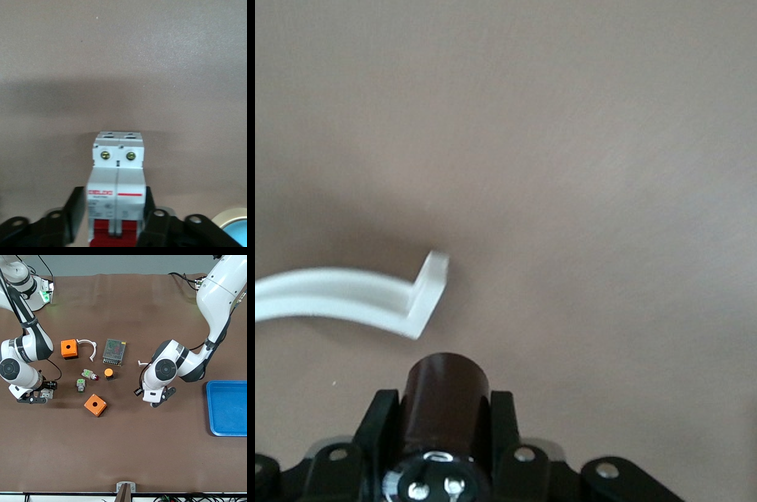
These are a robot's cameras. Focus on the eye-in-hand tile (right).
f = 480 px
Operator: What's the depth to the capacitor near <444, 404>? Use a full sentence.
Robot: The capacitor near <444, 404> lies at roughly 14 centimeters from the camera.
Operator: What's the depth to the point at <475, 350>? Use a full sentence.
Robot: The point at <475, 350> lies at roughly 20 centimeters from the camera.
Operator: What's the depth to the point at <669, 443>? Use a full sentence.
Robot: The point at <669, 443> lies at roughly 23 centimeters from the camera.
